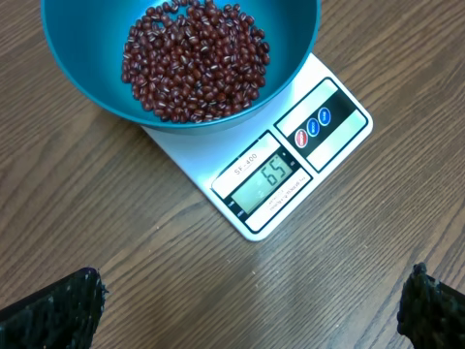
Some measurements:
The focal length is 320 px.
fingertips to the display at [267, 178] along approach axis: 16 cm
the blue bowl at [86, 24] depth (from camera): 21 cm
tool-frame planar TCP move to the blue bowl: left: 12 cm and up: 7 cm
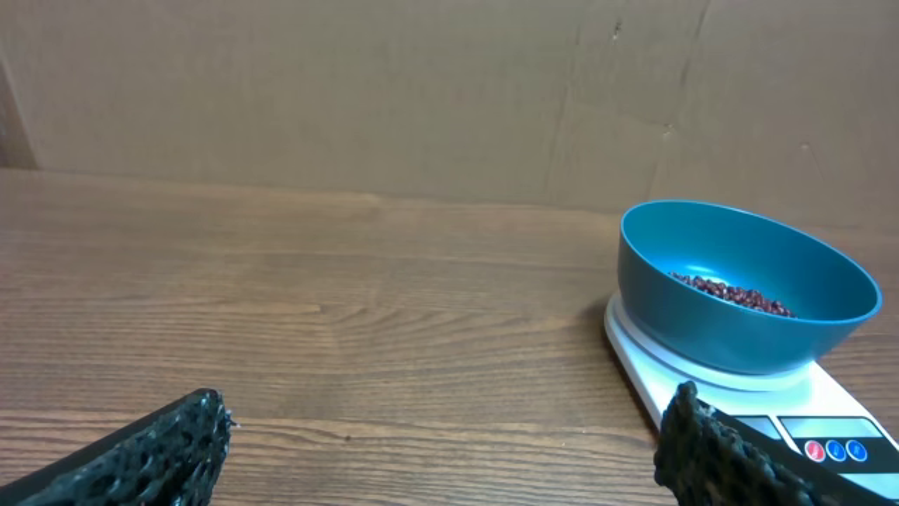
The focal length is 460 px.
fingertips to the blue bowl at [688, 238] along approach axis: 30 cm
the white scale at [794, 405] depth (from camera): 31 cm
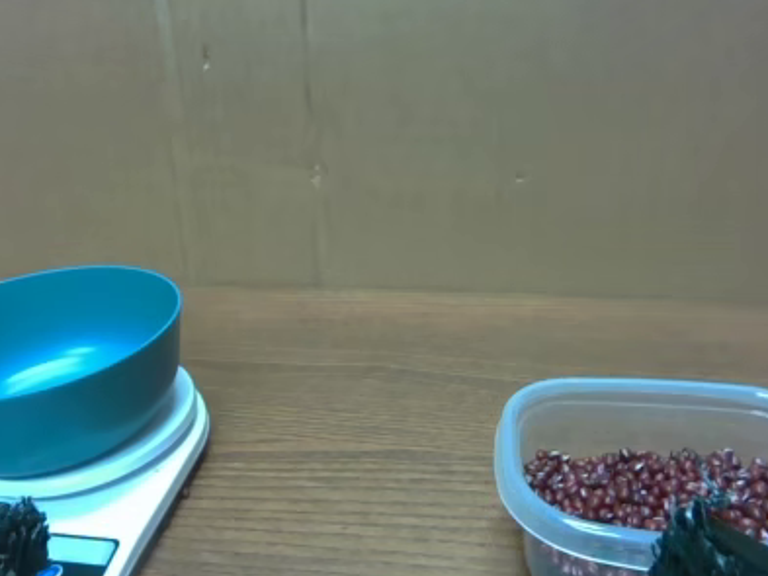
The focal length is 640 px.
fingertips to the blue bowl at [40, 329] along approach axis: 32 cm
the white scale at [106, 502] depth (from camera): 34 cm
